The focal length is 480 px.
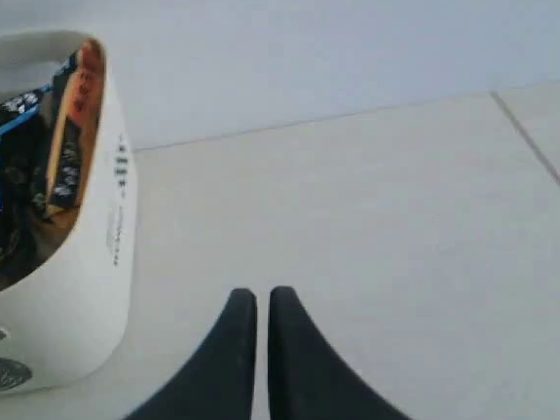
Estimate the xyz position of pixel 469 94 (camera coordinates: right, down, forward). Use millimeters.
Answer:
(202, -124, 518)

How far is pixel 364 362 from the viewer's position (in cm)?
35.5

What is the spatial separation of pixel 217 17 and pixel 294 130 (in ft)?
0.506

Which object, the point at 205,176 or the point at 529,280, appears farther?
the point at 205,176

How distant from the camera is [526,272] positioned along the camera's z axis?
393mm

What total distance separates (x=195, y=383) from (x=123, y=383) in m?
0.311

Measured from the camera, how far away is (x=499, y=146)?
47.8 centimetres

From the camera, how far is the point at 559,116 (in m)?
0.498

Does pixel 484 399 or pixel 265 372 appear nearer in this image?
pixel 265 372

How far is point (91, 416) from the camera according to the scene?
1.115ft

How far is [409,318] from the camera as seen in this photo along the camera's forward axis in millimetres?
374

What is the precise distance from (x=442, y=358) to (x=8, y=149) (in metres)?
0.335

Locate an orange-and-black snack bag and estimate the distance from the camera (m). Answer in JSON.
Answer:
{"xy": [72, 126], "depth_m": 0.315}

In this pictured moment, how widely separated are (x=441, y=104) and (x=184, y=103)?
0.272 meters

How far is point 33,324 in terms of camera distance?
0.263 m

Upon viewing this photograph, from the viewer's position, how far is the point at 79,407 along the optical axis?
0.343m

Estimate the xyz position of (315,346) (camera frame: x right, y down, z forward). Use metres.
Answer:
(0.006, 0.025, 0.088)

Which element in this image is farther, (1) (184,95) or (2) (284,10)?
(1) (184,95)
